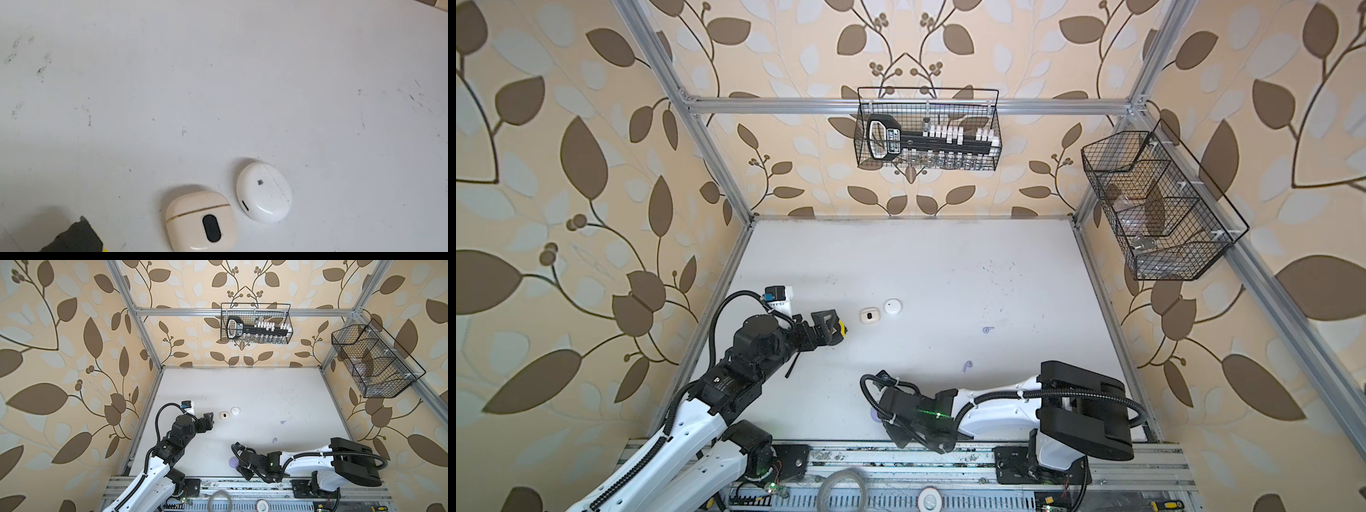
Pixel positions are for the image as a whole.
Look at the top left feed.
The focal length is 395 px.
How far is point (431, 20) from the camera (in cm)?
67.4
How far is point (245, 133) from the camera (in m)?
0.374
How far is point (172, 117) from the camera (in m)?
0.350
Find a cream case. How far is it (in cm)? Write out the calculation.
Location: (200, 221)
Opposite edges: (166, 234), (235, 216)
Size in the image = sqrt((235 - 166)^2 + (234 - 216)^2) = 71 px
Physical size ≈ 5.3 cm
Depth = focal length * physical size / size in the image = 395 * 5.3 / 71 = 29.5 cm
